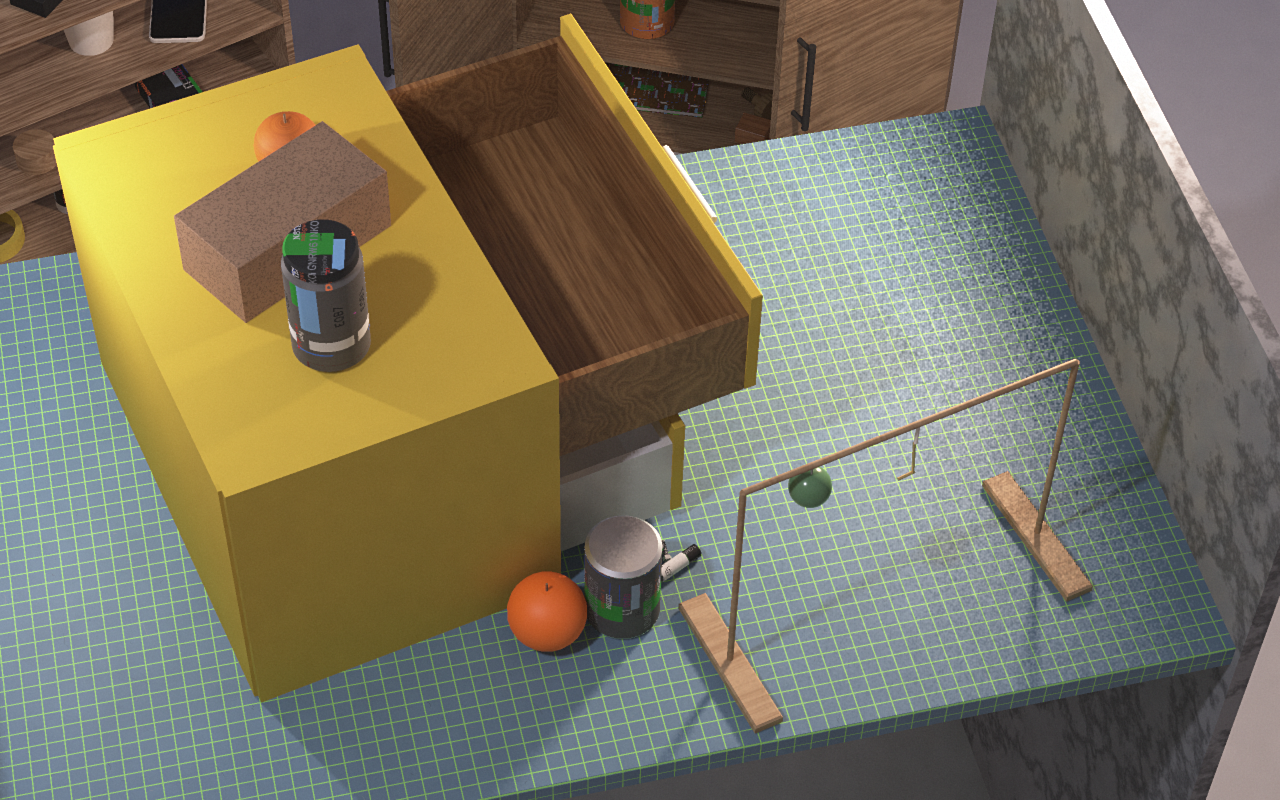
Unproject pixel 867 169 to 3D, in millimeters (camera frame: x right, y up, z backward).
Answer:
(258, 261, -2935)

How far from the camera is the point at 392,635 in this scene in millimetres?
2489

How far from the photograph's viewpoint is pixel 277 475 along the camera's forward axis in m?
2.236

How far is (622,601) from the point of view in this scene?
2470mm

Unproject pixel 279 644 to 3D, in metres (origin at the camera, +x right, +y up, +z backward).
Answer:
(-0.336, -0.228, -2.415)

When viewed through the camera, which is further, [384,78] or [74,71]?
[384,78]

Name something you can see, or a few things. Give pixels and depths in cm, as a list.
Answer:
- ball (810, 488): 231.9 cm
- can (623, 576): 244.1 cm

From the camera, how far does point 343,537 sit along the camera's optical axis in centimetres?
233.9

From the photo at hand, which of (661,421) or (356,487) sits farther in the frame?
(661,421)

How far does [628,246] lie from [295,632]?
52.5 centimetres

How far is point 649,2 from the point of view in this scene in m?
4.091

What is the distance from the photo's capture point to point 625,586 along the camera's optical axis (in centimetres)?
245.1

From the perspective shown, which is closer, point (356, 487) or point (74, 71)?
point (356, 487)

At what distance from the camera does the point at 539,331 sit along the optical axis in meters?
2.544

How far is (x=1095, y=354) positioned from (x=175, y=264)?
39.06 inches

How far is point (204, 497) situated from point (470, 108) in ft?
1.843

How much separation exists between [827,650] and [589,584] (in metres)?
0.244

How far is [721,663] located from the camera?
2494 millimetres
